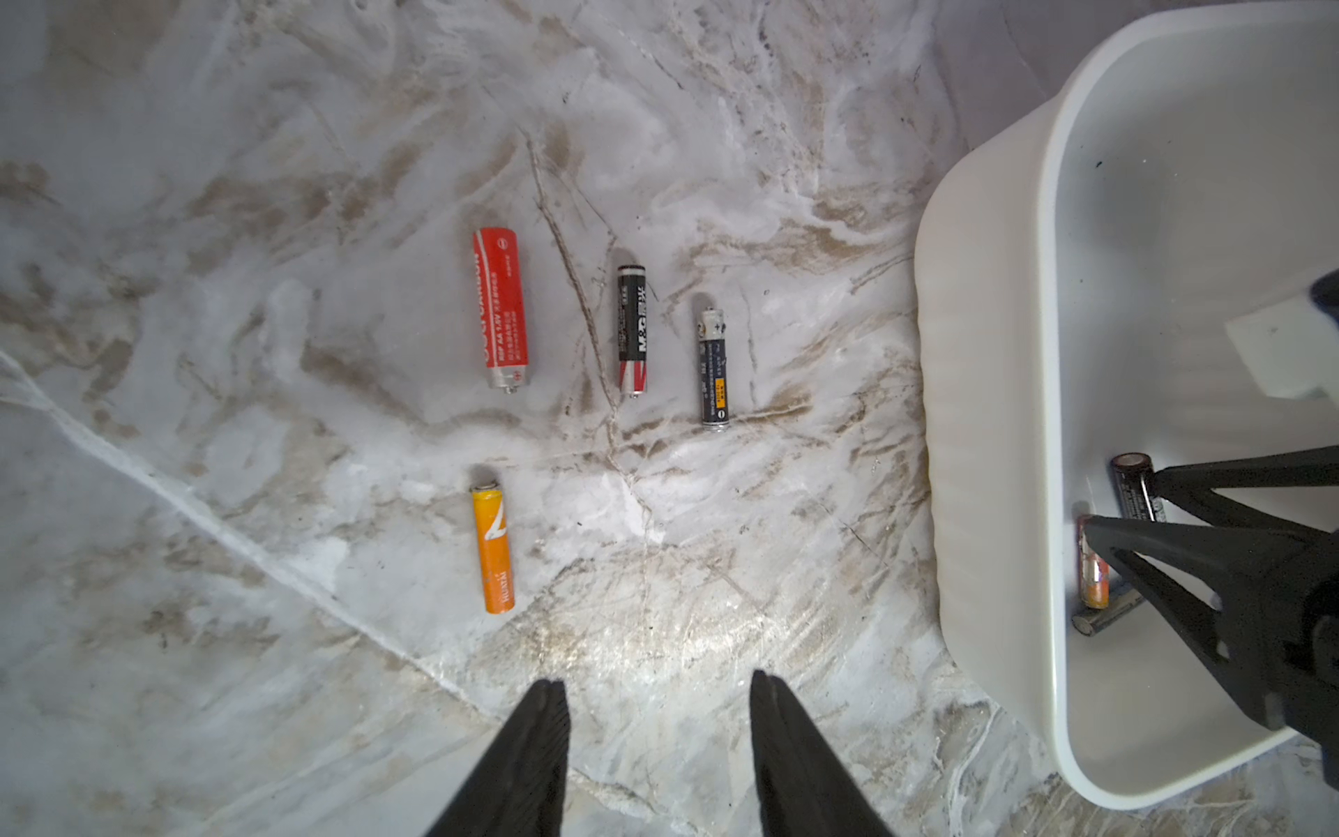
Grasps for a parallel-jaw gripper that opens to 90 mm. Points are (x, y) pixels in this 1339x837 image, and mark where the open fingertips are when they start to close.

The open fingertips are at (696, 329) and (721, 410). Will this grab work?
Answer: No

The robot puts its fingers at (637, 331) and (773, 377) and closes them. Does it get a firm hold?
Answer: No

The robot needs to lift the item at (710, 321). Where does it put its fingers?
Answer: [[670, 375], [746, 366]]

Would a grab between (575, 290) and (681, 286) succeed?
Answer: Yes

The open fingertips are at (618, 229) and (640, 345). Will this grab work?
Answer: No

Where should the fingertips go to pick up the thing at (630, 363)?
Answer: [[587, 333], [671, 333]]

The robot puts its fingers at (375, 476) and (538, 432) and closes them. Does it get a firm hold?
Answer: No

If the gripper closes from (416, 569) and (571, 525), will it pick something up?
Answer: Yes

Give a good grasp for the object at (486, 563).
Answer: [[448, 553], [541, 538]]

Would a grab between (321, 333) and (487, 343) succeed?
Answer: No

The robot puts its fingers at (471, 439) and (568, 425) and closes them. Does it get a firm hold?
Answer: No

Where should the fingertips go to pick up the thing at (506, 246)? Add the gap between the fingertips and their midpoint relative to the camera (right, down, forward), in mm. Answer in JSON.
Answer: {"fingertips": [[449, 315], [557, 314]], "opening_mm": 35, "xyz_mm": [-54, -39, 161]}

